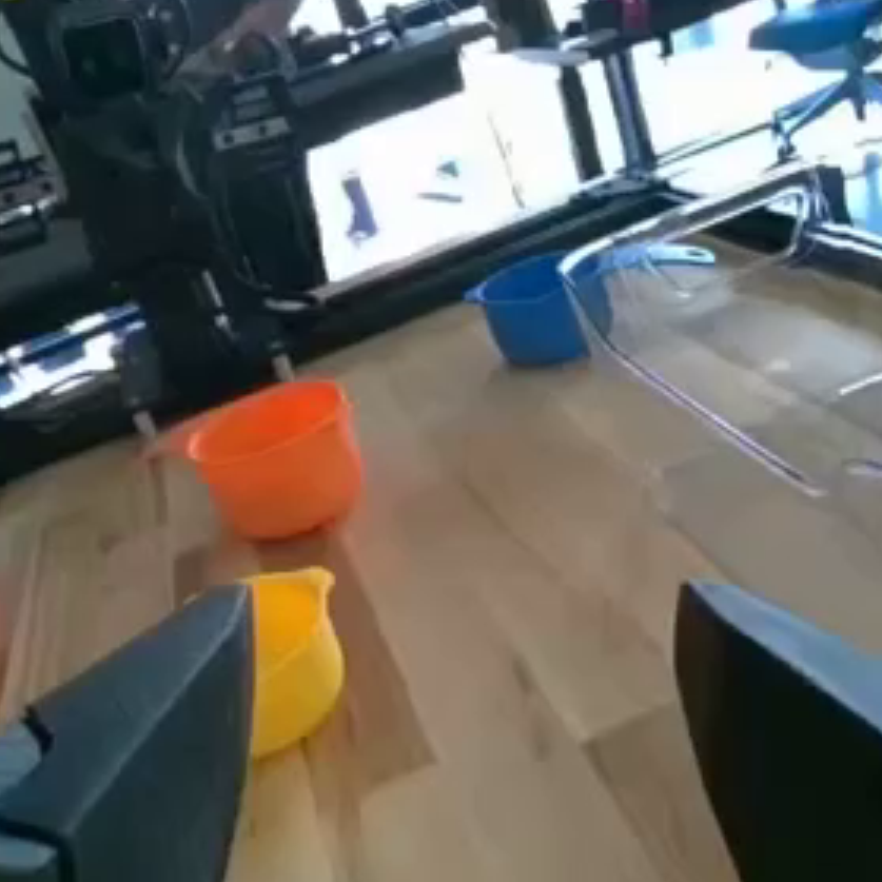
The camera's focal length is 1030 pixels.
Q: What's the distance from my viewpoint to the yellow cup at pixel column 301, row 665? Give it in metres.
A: roughly 0.368 metres
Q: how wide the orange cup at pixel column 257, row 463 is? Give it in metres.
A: roughly 0.075 metres
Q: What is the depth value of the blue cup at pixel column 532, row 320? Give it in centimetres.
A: roughly 59.7 centimetres
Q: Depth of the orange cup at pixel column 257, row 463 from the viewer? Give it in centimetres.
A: roughly 49.9 centimetres
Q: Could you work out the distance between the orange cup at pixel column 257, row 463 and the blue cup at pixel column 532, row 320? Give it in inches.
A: roughly 7.7 inches
